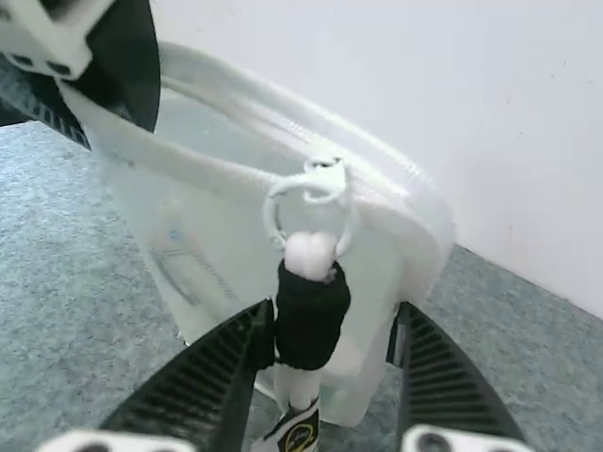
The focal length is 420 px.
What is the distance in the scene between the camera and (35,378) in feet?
0.832

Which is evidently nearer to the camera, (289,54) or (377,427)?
(377,427)

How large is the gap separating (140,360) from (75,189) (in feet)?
0.702

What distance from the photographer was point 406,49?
0.432 meters

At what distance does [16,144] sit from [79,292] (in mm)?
250

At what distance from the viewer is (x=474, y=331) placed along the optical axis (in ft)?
1.127

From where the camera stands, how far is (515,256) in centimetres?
42.1

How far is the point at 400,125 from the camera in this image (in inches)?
18.23

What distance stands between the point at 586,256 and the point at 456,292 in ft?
0.395

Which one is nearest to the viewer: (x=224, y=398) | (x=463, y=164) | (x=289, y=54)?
(x=224, y=398)

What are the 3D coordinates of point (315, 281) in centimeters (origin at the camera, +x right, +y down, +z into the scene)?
(0.1, 1.5, 11.5)

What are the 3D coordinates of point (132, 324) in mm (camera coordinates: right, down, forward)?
(-123, 68, 295)

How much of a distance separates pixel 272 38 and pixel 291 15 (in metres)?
0.042

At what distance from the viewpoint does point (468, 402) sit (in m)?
0.086

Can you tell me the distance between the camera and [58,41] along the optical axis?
3.97 inches

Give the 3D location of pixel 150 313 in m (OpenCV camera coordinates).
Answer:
(-0.114, 0.062, 0.305)

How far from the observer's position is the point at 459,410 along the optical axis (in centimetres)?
8.4

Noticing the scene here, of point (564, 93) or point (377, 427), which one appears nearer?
point (377, 427)

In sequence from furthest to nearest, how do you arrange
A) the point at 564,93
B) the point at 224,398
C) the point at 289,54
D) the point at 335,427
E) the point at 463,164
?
1. the point at 289,54
2. the point at 463,164
3. the point at 564,93
4. the point at 335,427
5. the point at 224,398

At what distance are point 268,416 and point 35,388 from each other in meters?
0.137

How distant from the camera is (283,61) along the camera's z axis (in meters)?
0.543

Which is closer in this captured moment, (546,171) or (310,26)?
(546,171)

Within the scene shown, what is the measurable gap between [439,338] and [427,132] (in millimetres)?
369
